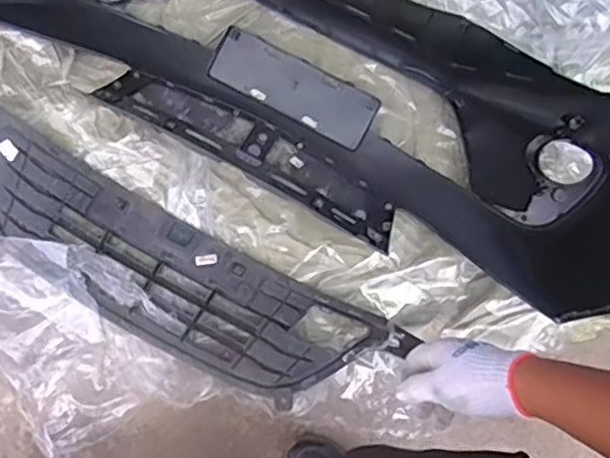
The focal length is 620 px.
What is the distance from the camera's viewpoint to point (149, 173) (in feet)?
4.934

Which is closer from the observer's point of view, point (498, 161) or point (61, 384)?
point (61, 384)

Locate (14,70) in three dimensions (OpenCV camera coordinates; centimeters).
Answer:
(-70.0, -38.3, 146.2)

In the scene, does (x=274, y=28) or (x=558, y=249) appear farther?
(x=274, y=28)

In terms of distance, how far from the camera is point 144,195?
1.492m

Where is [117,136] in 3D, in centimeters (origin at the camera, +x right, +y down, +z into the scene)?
(-45.6, -22.6, 149.5)

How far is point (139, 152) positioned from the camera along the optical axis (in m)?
1.502

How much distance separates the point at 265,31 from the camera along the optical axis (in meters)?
1.653

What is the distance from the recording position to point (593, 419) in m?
0.522

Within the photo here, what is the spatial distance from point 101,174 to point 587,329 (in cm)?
123.0

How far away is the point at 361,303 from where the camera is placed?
1.471m

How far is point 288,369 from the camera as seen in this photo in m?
1.414

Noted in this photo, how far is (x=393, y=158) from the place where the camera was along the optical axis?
1.569m

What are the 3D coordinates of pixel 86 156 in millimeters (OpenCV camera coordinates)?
(-527, -175, 1478)

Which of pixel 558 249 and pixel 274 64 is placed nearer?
pixel 558 249

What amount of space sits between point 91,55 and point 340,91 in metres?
0.638

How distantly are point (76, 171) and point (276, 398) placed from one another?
0.702m

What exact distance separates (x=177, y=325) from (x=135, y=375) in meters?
0.142

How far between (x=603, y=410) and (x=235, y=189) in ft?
3.667

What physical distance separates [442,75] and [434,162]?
230mm

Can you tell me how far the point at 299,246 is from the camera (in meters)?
1.516
